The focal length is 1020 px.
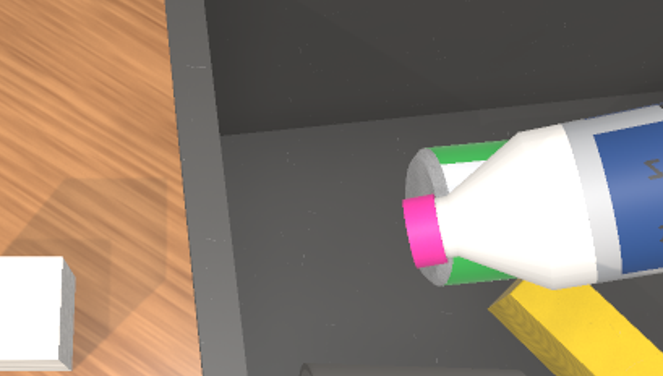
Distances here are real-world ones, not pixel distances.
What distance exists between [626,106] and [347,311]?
0.202 m

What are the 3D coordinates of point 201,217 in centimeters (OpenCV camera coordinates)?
(-4.3, 1.0, 33.8)

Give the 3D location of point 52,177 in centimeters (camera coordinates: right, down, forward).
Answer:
(-15.7, -0.6, 56.0)

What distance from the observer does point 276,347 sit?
54.5 centimetres

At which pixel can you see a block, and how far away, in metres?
(587, 347), 0.518 metres

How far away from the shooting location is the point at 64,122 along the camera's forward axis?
57.0 centimetres

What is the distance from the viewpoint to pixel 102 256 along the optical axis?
0.551 m

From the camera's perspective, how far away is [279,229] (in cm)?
56.4

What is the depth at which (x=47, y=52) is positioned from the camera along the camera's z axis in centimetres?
58.2

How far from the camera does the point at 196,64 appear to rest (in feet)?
1.159

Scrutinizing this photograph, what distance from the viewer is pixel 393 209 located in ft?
1.884

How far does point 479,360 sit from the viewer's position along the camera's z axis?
21.86 inches
